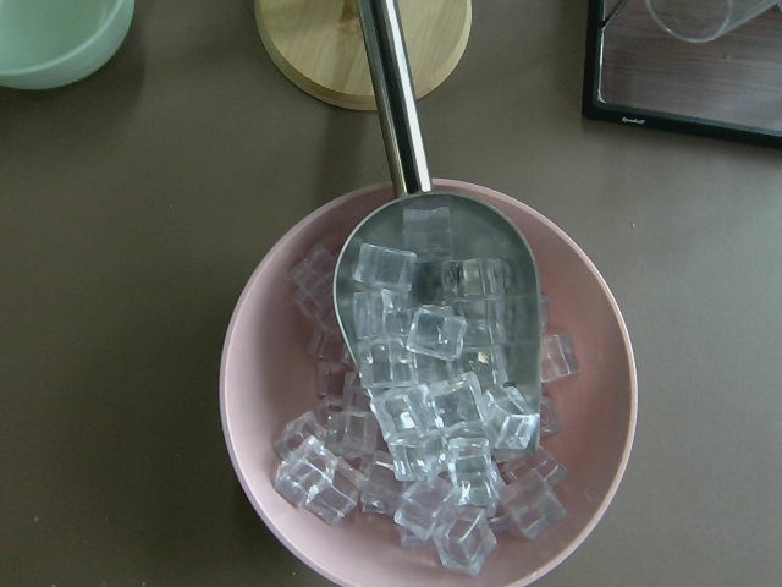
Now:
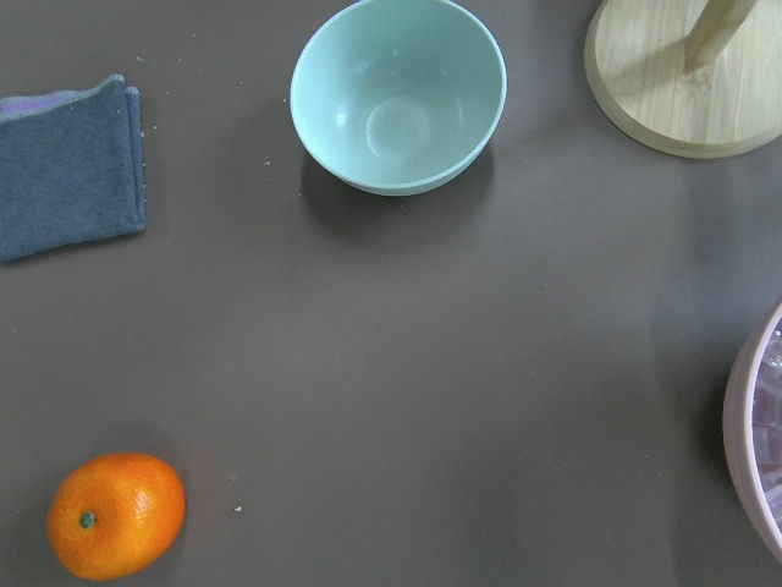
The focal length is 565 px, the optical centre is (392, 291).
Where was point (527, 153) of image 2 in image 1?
[180, 72]
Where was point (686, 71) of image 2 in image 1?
[342, 19]
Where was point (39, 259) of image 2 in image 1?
out of view
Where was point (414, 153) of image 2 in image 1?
[59, 50]
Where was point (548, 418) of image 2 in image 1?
[144, 334]
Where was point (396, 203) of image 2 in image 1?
[34, 100]
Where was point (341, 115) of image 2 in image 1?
out of view
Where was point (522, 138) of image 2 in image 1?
[178, 57]
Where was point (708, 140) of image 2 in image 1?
[346, 89]
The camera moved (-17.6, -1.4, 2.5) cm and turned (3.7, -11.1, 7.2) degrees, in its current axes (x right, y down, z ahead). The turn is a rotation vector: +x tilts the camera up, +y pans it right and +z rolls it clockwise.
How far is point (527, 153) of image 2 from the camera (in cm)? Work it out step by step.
Same point in image 1: (180, 72)
Lens distortion: small
With the camera's turn undone = (180, 72) rotated by (-3.7, 11.1, -7.2) degrees = (279, 143)
Disparity in x = 279 - 527 = -248 px
Pixels from centre = 279 - 392 = -113 px
Depth = (focal length × move right - pixels from centre × move ahead) / disparity = (565 × (-17.6) - (-113) × 2.5) / (-248) = (-9944 - (-282.5)) / (-248) = -9661.5 / (-248) = 39.0 cm
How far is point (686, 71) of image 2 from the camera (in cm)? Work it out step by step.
Same point in image 1: (342, 19)
Lens distortion: small
With the camera's turn undone = (342, 19) rotated by (-3.7, 11.1, -7.2) degrees = (421, 65)
Disparity in x = 421 - 686 = -265 px
Pixels from centre = 421 - 392 = 29 px
Depth = (focal length × move right - pixels from centre × move ahead) / disparity = (565 × (-17.6) - 29 × 2.5) / (-265) = (-9944 - 72.5) / (-265) = -10016.5 / (-265) = 37.8 cm
